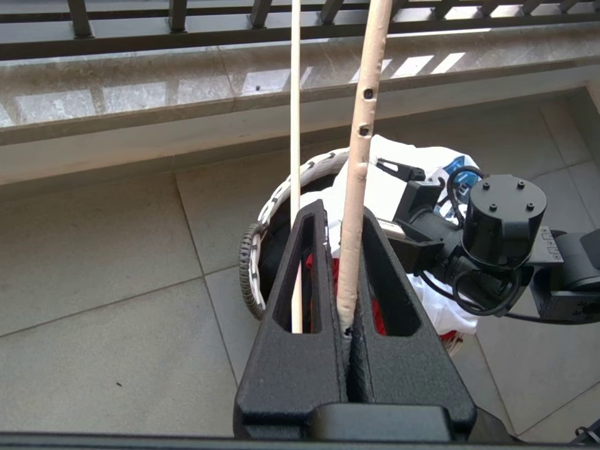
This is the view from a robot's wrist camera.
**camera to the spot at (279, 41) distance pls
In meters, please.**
It's roughly 0.709 m from the lens.

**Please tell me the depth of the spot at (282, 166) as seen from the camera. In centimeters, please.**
It's 99.9 cm away.

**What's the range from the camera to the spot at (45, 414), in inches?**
About 28.1 in from the camera.

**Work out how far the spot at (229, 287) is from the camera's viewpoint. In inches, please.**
Roughly 34.7 in.

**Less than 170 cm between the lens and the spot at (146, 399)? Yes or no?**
Yes

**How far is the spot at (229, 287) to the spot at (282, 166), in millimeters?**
Around 322 mm, point to point.

